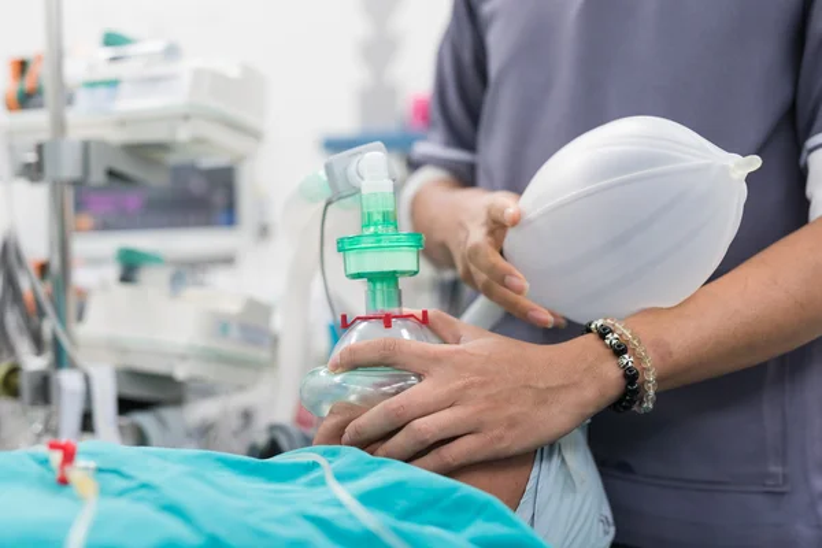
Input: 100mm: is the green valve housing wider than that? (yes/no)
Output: No.
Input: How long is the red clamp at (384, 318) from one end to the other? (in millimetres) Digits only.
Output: 51
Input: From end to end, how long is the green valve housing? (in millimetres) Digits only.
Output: 93
